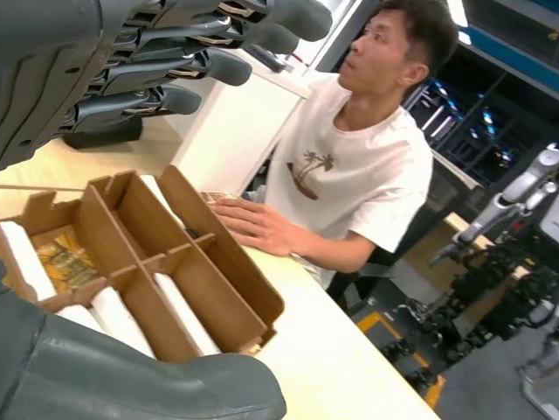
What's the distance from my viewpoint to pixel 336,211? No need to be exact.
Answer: I'd say 836 mm.
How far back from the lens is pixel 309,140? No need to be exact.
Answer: Pixel 309,140 sits about 843 mm away.
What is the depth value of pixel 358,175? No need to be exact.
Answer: Looks like 794 mm.
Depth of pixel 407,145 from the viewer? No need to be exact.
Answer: It's roughly 758 mm from the lens.
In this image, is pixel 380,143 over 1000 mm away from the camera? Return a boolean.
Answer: False
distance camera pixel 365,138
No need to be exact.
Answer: Depth: 780 mm.
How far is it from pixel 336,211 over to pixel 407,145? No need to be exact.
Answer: They're about 196 mm apart.
